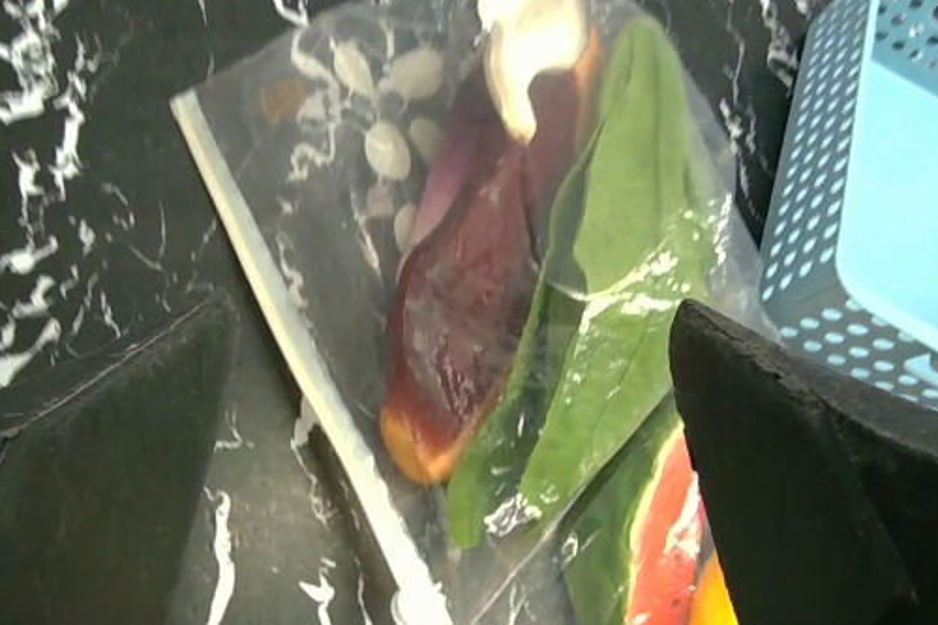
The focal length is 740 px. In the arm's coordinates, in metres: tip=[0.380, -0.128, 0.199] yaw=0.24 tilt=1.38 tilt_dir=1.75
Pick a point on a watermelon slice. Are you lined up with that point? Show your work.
Watermelon slice: at (635, 526)
Spot straight below the gripper: (319, 470)
Error right in the image ~ 0.119 m
Error up in the image ~ -0.022 m
Image right, in the arm's axes = (cos(yaw), sin(yaw)) = (cos(0.24), sin(0.24)) = (0.971, 0.238)
Image up, in the arm's axes = (-sin(yaw), cos(yaw)) = (-0.238, 0.971)
Move = error right * image right + error up * image up = 0.119 * (0.971, 0.238) + (-0.022) * (-0.238, 0.971) = (0.121, 0.007) m
Goal = tip + move = (0.380, -0.128) + (0.121, 0.007) = (0.501, -0.121) m
Distance to move = sqrt(0.121**2 + 0.007**2) = 0.121 m
Lined up (within 0.02 m)? 0.121 >= 0.02, so no
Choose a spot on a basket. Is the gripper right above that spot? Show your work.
Basket: at (918, 261)
Spot straight below the gripper: (319, 470)
Error right in the image ~ 0.358 m
Error up in the image ~ 0.144 m
Image right, in the arm's axes = (cos(yaw), sin(yaw)) = (cos(0.24), sin(0.24)) = (0.971, 0.238)
Image up, in the arm's axes = (-sin(yaw), cos(yaw)) = (-0.238, 0.971)
Move = error right * image right + error up * image up = 0.358 * (0.971, 0.238) + 0.144 * (-0.238, 0.971) = (0.313, 0.225) m
Goal = tip + move = (0.380, -0.128) + (0.313, 0.225) = (0.693, 0.097) m
Distance to move = sqrt(0.313**2 + 0.225**2) = 0.385 m
Lined up (within 0.02 m)? 0.385 >= 0.02, so no
